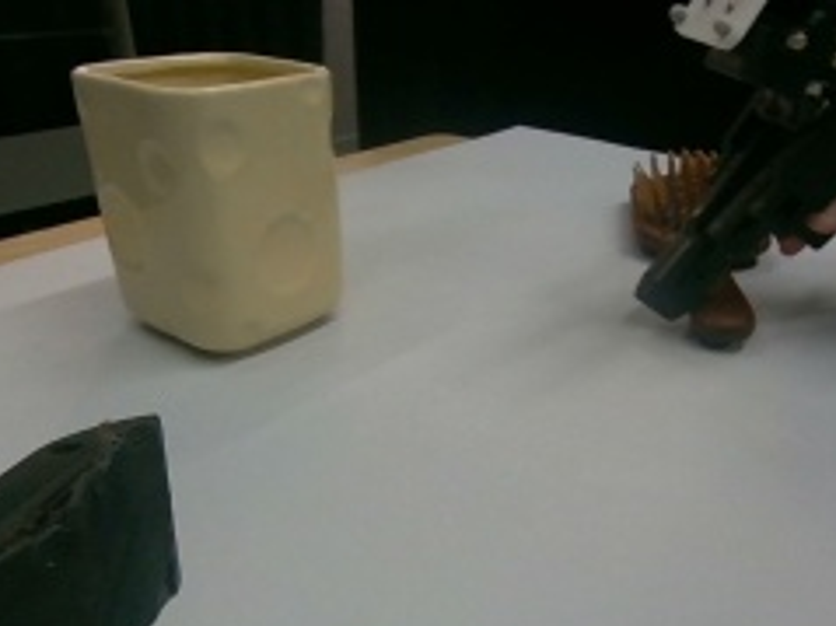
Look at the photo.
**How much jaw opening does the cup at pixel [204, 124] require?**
9.6 cm

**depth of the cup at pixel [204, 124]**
27.4 cm

